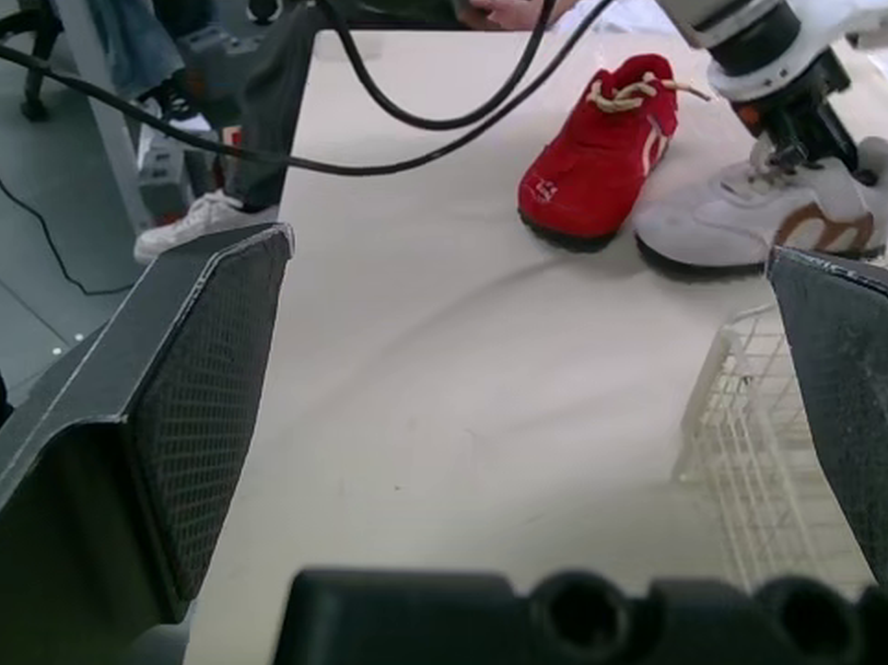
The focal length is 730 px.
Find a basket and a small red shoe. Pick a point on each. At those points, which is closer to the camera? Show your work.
Basket: at (724, 437), depth ≈ 31.5 cm
Small red shoe: at (581, 188), depth ≈ 42.3 cm
Comparison: 31.5 < 42.3
Closer: basket
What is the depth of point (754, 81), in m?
0.39
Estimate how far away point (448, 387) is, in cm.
35.8
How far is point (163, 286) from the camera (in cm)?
7.3
